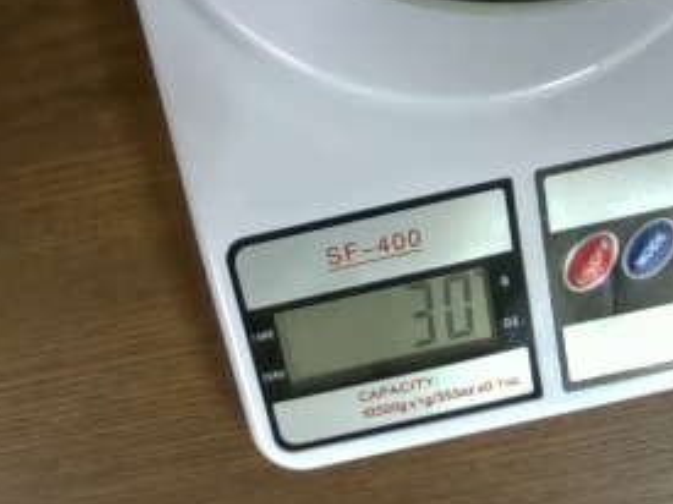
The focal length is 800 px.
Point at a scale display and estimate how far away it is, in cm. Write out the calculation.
Position in the image: (422, 319)
Endpoints: (283, 351), (491, 305)
Size in pixels = sqrt((491 - 283)^2 + (351 - 305)^2) = 213 px
Physical size: about 5.2 cm
Distance = focal length * physical size / size in pixels = 800 * 5.2 / 213 = 19.5 cm
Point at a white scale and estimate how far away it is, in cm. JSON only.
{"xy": [515, 187], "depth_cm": 18.4}
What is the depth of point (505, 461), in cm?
22.0
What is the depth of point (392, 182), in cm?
18.2
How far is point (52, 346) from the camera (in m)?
0.21
